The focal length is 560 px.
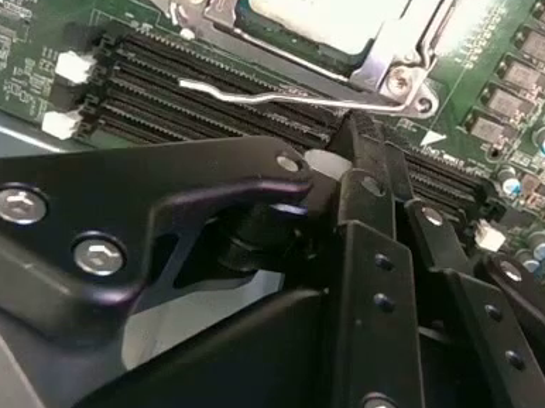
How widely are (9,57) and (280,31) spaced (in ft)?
0.298

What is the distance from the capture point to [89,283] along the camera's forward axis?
0.068m

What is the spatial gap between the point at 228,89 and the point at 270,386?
0.432 feet

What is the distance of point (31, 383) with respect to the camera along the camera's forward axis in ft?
0.218

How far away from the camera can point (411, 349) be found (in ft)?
0.246

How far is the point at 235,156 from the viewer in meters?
0.105

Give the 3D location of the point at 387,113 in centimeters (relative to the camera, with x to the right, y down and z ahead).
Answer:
(3.9, -3.0, 18.4)

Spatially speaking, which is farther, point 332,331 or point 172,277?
point 172,277

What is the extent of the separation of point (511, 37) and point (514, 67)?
0.010m

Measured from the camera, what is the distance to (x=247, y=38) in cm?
17.3

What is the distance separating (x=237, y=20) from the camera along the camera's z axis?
0.556 ft

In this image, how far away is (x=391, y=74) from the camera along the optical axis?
6.81 inches

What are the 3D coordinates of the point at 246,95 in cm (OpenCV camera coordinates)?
(-0.8, -3.6, 18.7)

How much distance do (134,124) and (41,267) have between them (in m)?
0.133

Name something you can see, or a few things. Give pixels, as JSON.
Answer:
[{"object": "thin wire locking lever", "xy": [276, 98]}]

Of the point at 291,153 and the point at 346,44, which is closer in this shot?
the point at 291,153

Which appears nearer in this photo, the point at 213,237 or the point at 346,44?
the point at 213,237

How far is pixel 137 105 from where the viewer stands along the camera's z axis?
190mm
